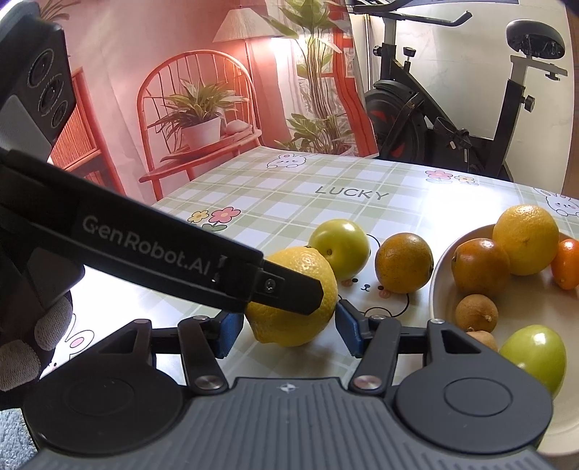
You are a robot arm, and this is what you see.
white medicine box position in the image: Can't see any white medicine box.
